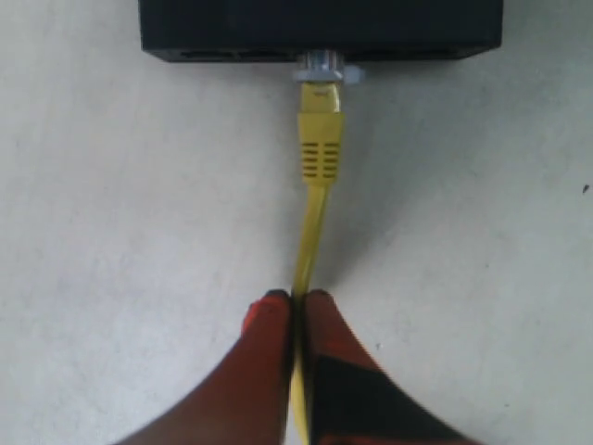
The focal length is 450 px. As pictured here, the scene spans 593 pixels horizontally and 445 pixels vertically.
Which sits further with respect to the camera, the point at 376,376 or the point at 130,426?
the point at 130,426

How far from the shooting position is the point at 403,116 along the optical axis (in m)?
0.131

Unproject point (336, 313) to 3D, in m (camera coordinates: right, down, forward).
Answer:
(0.009, 0.025, 0.101)

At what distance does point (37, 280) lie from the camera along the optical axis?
0.448ft

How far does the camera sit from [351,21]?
0.322ft

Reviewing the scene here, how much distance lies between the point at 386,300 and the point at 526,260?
43mm

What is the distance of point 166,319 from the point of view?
0.456ft

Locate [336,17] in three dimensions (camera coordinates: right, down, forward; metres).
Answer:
(0.009, -0.039, 0.098)

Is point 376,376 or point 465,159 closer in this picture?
point 376,376

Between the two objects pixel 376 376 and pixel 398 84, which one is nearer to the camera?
pixel 376 376

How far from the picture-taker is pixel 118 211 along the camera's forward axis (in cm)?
13.4

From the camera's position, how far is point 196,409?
66 millimetres

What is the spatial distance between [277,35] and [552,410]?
142mm

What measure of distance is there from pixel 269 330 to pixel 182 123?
0.067 m

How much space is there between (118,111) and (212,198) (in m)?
0.036

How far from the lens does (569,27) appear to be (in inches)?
5.05

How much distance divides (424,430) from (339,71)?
0.077 meters

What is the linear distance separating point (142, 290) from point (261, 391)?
0.078 metres

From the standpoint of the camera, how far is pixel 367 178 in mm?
134

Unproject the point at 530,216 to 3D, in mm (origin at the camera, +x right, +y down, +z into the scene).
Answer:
(70, 4, 136)

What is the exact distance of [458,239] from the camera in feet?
0.449
